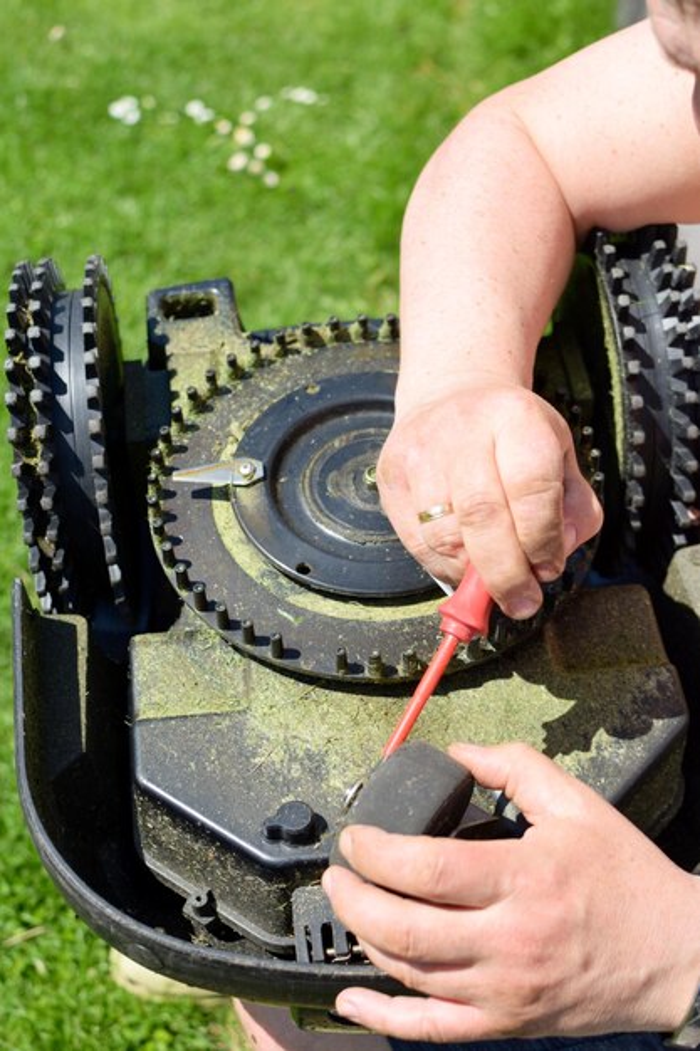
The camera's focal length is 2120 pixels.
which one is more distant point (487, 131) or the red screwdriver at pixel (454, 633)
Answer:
Point (487, 131)
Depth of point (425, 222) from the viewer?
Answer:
1.42 metres
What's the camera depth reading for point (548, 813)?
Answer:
1.17 metres
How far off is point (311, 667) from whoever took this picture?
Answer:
1.27 metres
